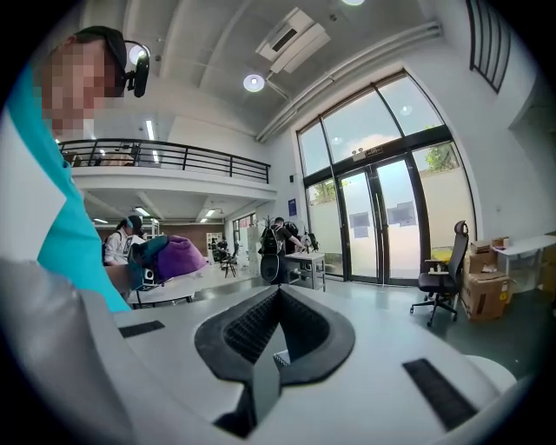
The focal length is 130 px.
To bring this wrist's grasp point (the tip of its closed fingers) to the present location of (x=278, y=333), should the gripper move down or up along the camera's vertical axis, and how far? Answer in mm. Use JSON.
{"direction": "down", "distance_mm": 1294}

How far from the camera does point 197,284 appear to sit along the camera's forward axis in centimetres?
289.3

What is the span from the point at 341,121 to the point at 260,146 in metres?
2.619

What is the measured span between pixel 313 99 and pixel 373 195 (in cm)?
267.2

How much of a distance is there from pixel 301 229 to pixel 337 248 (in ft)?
2.965

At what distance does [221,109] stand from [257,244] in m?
4.196

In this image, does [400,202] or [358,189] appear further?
[358,189]

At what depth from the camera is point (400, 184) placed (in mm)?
1780

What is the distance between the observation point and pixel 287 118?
3045 millimetres

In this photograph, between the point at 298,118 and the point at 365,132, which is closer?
the point at 365,132

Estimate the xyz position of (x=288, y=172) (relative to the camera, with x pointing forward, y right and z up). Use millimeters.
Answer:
(3411, 135, 1261)

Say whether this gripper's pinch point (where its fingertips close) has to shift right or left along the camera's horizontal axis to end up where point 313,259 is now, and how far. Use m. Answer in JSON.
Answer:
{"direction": "right", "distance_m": 0.478}

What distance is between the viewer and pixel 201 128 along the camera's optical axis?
2856mm

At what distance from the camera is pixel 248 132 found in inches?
143.39

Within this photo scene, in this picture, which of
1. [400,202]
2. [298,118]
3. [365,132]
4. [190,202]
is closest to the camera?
[400,202]

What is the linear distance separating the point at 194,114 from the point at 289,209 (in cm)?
382.2

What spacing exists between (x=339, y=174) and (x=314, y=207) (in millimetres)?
985

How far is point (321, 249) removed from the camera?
9.922 ft

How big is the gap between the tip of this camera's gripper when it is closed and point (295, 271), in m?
2.487

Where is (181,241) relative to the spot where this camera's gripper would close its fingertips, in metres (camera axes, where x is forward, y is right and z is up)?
(0.145, -0.227, 0.003)

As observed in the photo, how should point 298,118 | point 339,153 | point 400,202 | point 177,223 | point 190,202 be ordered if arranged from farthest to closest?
point 177,223 > point 190,202 > point 298,118 > point 339,153 > point 400,202

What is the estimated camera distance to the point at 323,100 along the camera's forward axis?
2376 mm

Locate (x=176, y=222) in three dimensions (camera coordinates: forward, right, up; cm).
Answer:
(513.6, -501.2, -13.1)

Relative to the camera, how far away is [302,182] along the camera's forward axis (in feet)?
10.832

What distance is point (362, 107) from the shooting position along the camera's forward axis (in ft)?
6.722

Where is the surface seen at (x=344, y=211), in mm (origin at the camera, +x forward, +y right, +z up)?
(2583, 1261, 159)
